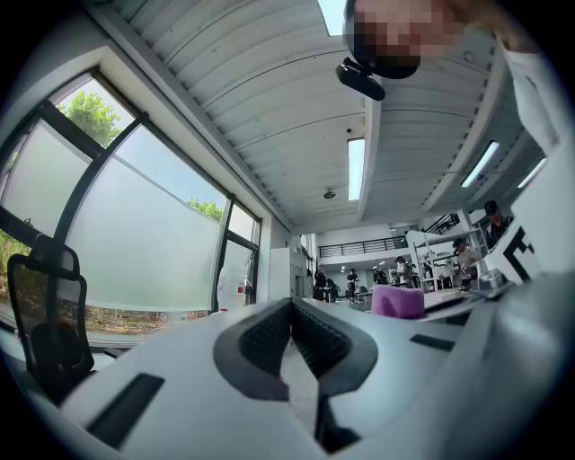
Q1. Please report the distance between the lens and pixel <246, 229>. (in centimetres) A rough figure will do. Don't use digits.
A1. two hundred sixty-two centimetres

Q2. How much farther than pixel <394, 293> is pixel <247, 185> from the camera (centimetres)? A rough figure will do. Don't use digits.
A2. two hundred one centimetres

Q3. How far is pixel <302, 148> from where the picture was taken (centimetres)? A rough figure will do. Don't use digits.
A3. one hundred seventy-one centimetres

